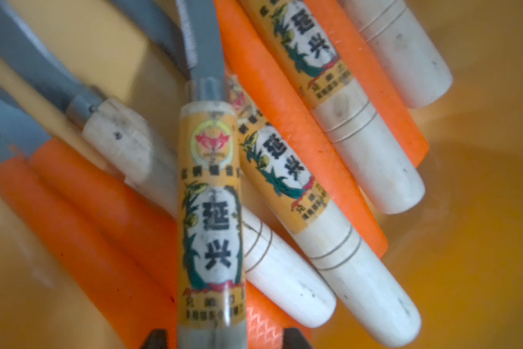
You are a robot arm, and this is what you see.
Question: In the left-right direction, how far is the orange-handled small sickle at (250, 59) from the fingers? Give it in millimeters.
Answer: From here, 12 mm right.

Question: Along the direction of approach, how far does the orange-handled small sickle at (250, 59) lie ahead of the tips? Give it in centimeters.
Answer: Something like 7.0 cm.

